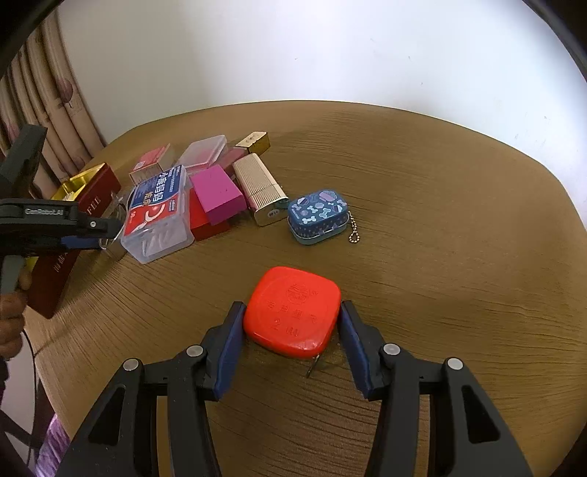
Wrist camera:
Input: What distance is there between the gold ribbed case at x=260, y=191 and pixel x=118, y=280, in cm?
Output: 15.3 cm
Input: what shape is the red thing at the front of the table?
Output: a square with rounded corners
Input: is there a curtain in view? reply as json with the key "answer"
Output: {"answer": "yes"}
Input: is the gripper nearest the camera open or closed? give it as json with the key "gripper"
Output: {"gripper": "closed"}
Input: Verify: pixel x=306, y=226 has smaller depth from the camera than the spot at x=289, y=293. Return a boolean.
Output: False
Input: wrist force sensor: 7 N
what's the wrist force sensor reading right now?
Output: 7 N
Input: If I'm looking through this camera, how far away is pixel x=396, y=69, in cm?
Output: 27.4 cm
